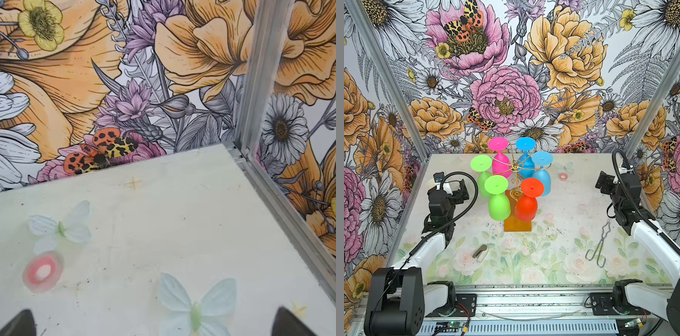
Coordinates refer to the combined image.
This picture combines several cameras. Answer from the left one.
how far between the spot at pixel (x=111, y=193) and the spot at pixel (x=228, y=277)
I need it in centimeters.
23.5 cm
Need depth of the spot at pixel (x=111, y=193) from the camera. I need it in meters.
0.458 m
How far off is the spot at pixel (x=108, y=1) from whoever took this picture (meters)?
0.361 m
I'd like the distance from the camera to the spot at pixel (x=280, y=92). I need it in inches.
18.2 in
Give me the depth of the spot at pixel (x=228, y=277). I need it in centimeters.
34.7 cm
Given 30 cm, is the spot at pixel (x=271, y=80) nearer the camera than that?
nope
